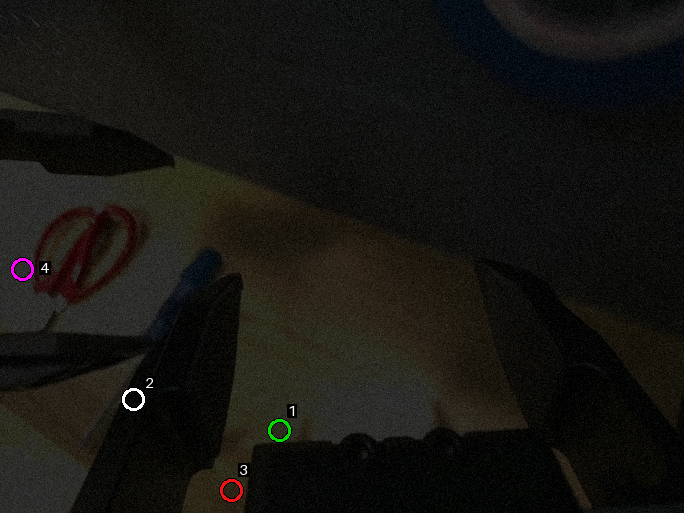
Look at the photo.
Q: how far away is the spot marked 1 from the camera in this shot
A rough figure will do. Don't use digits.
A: Two hundred seventy-nine millimetres
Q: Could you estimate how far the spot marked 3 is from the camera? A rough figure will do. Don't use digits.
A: Two hundred sixty-three millimetres
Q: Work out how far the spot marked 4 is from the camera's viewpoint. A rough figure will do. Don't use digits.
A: Three hundred sixty-two millimetres
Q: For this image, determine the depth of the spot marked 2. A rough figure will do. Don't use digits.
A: Seventy-seven millimetres
